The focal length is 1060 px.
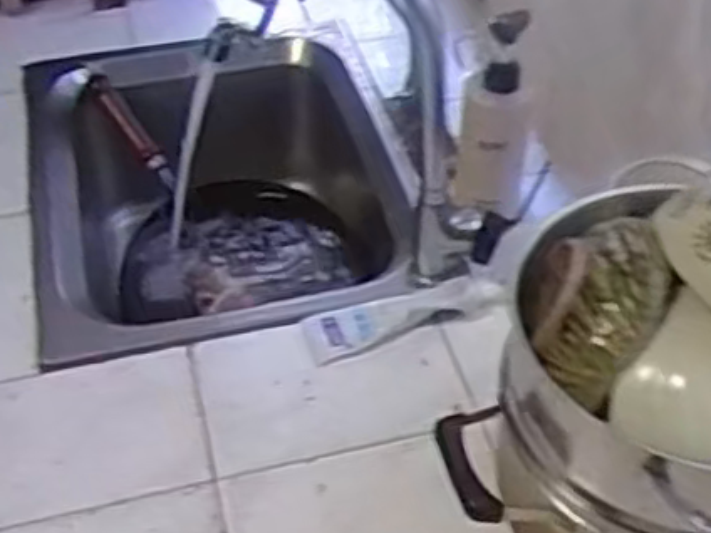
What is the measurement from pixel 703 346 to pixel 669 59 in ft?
1.08

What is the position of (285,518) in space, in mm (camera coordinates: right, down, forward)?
(-53, 190, 816)

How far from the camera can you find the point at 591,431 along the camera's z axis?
700mm

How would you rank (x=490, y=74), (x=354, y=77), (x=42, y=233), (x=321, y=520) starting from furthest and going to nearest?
(x=354, y=77) > (x=42, y=233) > (x=490, y=74) > (x=321, y=520)

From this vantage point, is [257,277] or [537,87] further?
[257,277]

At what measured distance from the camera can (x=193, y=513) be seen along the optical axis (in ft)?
2.69

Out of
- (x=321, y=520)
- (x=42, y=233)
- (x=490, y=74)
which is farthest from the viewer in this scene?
(x=42, y=233)

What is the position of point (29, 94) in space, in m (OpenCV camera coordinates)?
(-0.383, -0.202, 1.239)

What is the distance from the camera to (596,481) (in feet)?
2.19

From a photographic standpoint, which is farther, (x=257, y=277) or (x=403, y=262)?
(x=257, y=277)

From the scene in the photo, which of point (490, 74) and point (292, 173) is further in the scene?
point (292, 173)

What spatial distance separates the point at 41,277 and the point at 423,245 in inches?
14.06

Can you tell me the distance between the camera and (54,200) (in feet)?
3.53

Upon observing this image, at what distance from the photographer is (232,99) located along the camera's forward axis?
1.28m

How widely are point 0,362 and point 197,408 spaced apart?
188 mm

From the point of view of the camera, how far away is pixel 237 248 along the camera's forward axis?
1167mm

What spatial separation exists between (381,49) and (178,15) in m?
0.25

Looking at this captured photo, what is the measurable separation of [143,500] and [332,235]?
0.43m

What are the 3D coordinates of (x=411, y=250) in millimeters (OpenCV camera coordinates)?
(52, -15, 976)

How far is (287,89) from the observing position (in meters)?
1.27

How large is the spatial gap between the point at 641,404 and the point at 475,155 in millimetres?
423

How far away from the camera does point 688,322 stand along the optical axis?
0.63 m

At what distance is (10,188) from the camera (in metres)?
1.08
